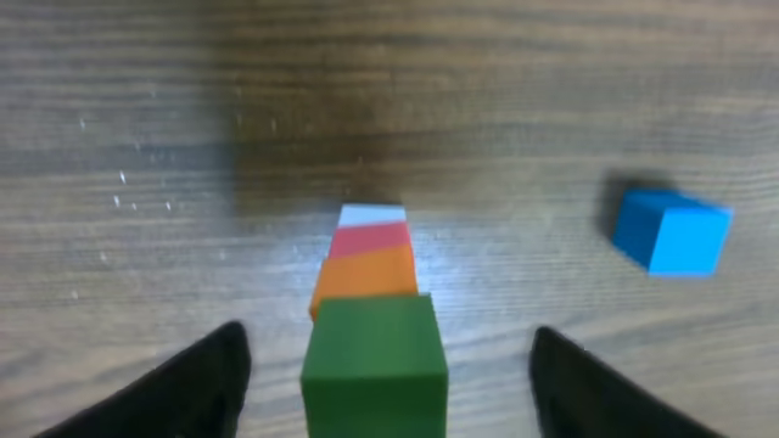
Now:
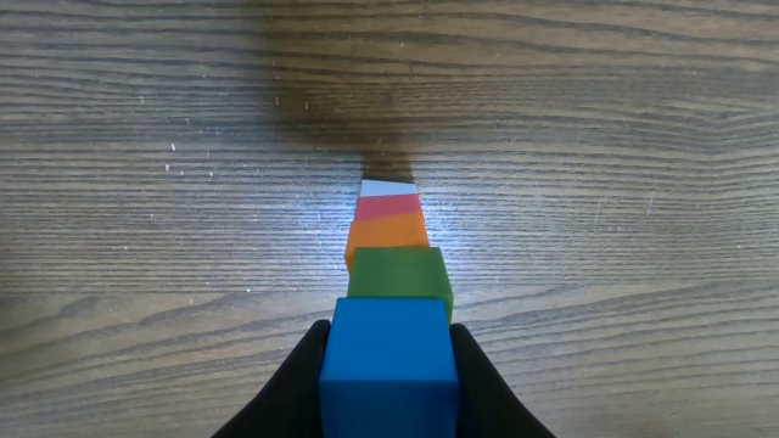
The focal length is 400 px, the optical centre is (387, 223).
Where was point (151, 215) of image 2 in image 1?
[103, 257]
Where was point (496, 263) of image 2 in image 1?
[502, 294]
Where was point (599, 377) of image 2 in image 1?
hidden
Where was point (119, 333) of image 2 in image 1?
[74, 392]
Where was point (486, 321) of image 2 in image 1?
[494, 360]
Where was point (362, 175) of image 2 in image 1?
[342, 201]
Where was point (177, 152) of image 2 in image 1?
[127, 183]
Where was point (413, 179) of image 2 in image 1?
[401, 203]
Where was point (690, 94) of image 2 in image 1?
[717, 92]
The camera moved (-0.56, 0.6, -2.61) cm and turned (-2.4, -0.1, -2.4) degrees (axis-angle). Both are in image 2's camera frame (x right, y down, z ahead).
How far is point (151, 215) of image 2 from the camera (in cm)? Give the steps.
Same point in image 1: (103, 257)
Lens distortion: small
Without the rotation = (103, 257) rotated by (2.4, 0.1, 2.4) degrees = (104, 228)
Parallax in x = 104 - 151 = -47 px
Pixels from centre = 104 - 387 = -283 px
Depth = (focal length · move right - pixels from centre · move ahead) / parallax = (400 · (-0.56) - (-283) · (-2.61)) / (-47) = (-224 - 738.63) / (-47) = -962.63 / (-47) = 20.5 cm
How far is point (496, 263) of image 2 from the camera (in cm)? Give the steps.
Same point in image 1: (502, 294)
Lens distortion: small
Without the rotation = (502, 294) rotated by (2.4, 0.1, 2.4) degrees = (499, 282)
Parallax in y = 282 - 263 = 19 px
Pixels from centre = 282 - 223 = 59 px
Depth = (focal length · move down - pixels from centre · move ahead) / parallax = (400 · 0.6 - 59 · (-2.61)) / 19 = (240 - (-153.99)) / 19 = 393.99 / 19 = 20.7 cm
